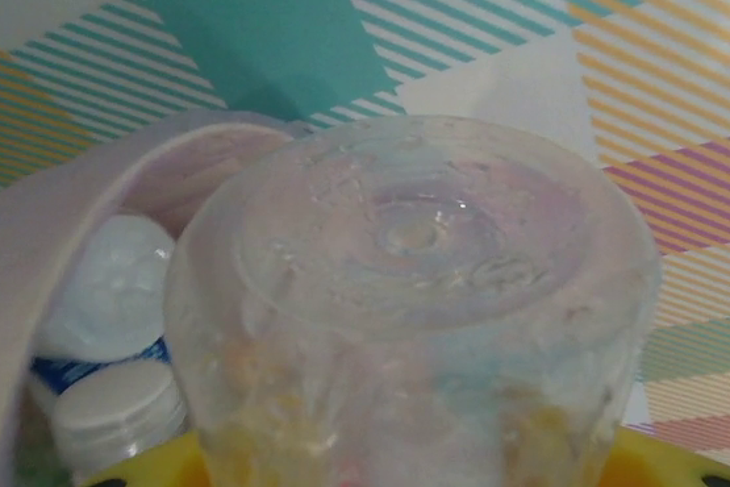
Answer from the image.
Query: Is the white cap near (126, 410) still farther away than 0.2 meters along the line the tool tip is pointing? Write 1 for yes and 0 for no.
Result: 0
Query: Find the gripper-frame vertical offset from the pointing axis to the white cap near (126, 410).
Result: In gripper coordinates, the vertical correction needed to align with the white cap near (126, 410) is 6.0 centimeters down.
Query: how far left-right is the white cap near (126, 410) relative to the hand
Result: Roughly 9.6 centimeters to the left for the white cap near (126, 410).
